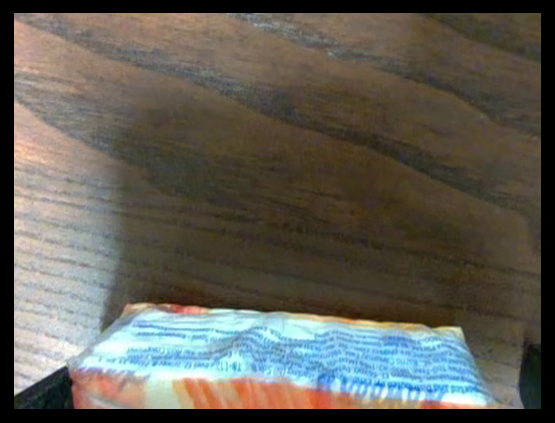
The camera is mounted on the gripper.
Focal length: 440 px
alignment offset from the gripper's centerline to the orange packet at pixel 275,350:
0.4cm to the left, 1.9cm up
